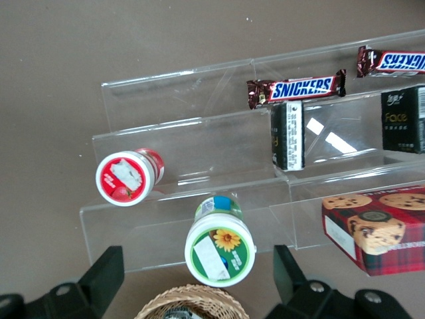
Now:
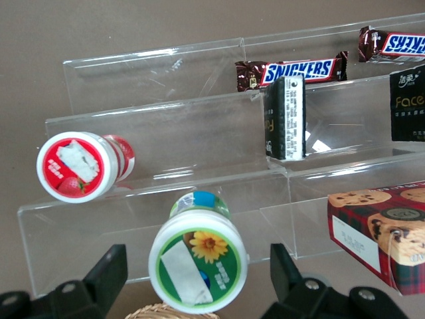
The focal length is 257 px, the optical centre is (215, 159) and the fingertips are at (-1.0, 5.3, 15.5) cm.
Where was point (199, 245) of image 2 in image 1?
[220, 239]
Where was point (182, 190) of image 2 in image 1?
[205, 195]
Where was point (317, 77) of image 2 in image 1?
[319, 92]
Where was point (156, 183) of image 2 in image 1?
[183, 188]
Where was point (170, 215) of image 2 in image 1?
[196, 215]
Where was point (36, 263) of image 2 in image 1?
[94, 251]
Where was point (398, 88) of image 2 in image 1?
[387, 105]
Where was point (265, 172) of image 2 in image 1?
[271, 180]
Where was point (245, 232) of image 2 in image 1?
[254, 228]
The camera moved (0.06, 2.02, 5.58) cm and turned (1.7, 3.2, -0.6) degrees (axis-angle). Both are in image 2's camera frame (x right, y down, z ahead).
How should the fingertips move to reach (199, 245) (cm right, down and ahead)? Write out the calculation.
In image 1: (220, 239)
Lens distortion: small
Corrected for the turn = (220, 239) rotated by (-1.7, -3.2, 0.6) degrees = (205, 247)
Parallax in x = 205 - 199 = 6 px, too small to triangulate
Depth ≈ 13.5 cm
Right of the camera = (x - centre x) * depth / focal length = (199 - 215) * 13.5 / 257 = -0.8 cm
Down from the camera = (y - centre y) * depth / focal length = (245 - 159) * 13.5 / 257 = 4.5 cm
From the fingertips = (right, down, depth) - fingertips = (-0.8, 4.5, 13.5) - (-1.0, 5.3, 15.5) = (0.2, -0.8, -2.0) cm
If I closed now, would that point be between the fingertips? maybe
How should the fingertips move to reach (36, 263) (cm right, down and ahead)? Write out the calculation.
In image 1: (94, 251)
Lens distortion: small
Corrected for the turn = (94, 251) rotated by (-1.7, -3.2, 0.6) degrees = (73, 261)
Parallax in x = 73 - 36 = 37 px
Pixels from centre = 73 - 215 = -142 px
Depth = (focal length * move right - pixels from centre * move ahead) / parallax = (257 * 0.06 - (-142) * 5.58) / 37 = (15.42 - (-792.36)) / 37 = 807.78 / 37 = 21.8 cm
Right of the camera ≈ -15.4 cm
Down from the camera ≈ 8.9 cm
From the fingertips = (right, down, depth) - fingertips = (-15.4, 8.9, 21.8) - (-1.0, 5.3, 15.5) = (-14.4, 3.6, 6.3) cm
If I closed now, would that point be between the fingertips? no
